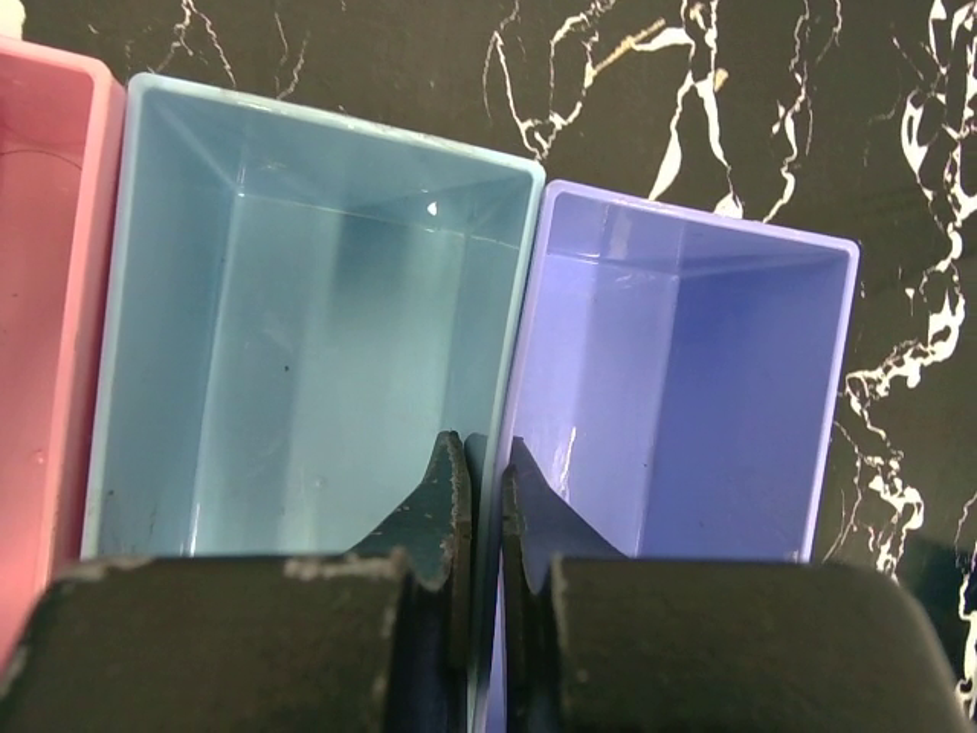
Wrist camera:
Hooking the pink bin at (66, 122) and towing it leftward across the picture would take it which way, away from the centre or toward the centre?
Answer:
away from the centre
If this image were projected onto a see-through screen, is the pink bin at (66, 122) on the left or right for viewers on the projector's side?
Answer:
left
